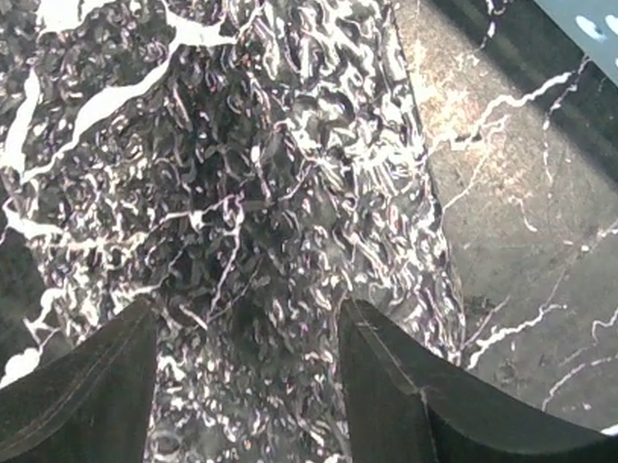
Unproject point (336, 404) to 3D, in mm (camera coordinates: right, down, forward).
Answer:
(8, 55, 210)

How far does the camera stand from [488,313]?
0.21m

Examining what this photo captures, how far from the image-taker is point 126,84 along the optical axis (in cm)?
18.0

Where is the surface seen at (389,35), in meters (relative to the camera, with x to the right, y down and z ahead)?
(0.022, -0.054, 0.182)

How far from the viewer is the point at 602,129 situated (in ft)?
0.63

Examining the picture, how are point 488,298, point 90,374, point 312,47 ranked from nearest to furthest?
point 90,374, point 312,47, point 488,298

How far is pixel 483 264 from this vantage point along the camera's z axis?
20.2cm

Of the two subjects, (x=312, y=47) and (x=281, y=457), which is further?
(x=281, y=457)

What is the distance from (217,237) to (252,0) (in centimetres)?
6.7

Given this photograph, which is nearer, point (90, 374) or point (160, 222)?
point (90, 374)

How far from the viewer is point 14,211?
0.19m

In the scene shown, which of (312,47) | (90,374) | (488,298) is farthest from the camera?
(488,298)

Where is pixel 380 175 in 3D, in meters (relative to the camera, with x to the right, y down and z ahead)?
(0.020, -0.016, 0.192)

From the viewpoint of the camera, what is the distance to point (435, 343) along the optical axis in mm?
206

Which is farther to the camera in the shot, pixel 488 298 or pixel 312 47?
pixel 488 298

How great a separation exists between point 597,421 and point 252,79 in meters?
0.15

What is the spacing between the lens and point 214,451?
0.21m

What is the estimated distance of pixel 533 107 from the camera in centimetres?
19.0

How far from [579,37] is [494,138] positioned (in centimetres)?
3.4

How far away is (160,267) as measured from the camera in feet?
0.64

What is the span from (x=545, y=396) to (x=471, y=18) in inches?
4.68

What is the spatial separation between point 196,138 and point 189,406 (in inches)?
3.34

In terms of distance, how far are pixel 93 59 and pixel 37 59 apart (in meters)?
0.02
